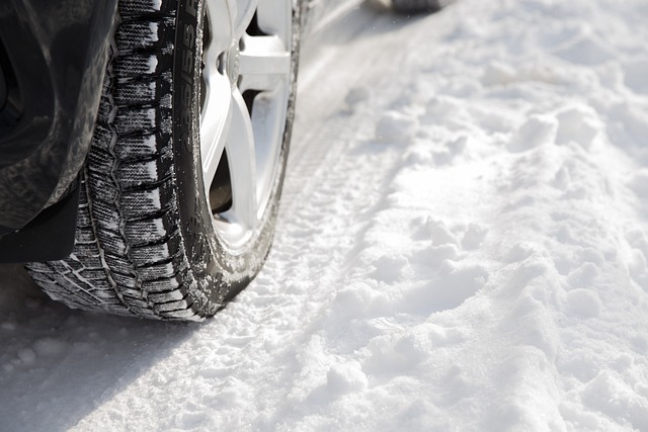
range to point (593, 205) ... 142.9 centimetres
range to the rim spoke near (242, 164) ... 136.0 centimetres
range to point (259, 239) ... 139.2 centimetres
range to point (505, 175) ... 155.1 centimetres
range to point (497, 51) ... 197.8 centimetres
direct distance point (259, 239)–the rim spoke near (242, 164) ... 9.9 centimetres
